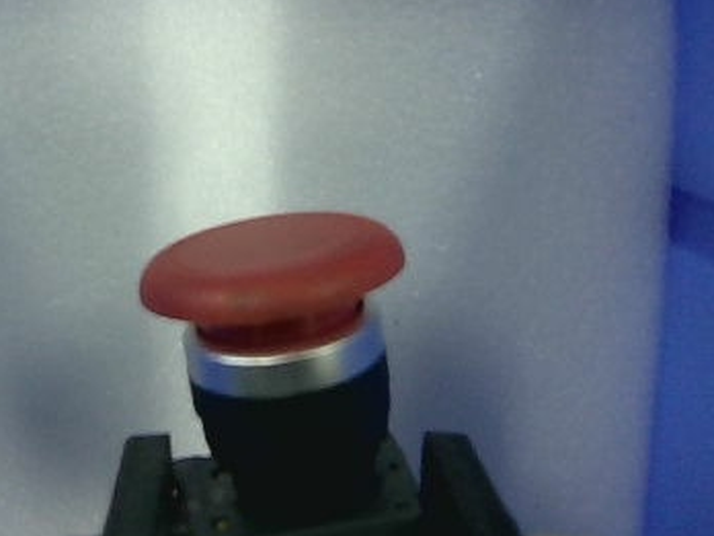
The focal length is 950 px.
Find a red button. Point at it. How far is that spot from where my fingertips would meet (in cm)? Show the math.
Where the fingertips would meet: pixel (295, 491), depth ≈ 16.0 cm
Red button: pixel (269, 282), depth ≈ 14.1 cm
Ahead = object depth − fingertip depth = 14.1 − 16.0 = -1.9 cm
Right of the fingertips ≈ -0.5 cm
Down from the fingertips ≈ -3.8 cm
Distance = √(ahead² + right² + down²) = √((-1.9)² + (-0.5)² + (-3.8)²) = 4.3 cm
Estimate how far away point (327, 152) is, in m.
0.184
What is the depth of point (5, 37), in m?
0.177
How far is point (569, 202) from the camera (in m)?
0.188
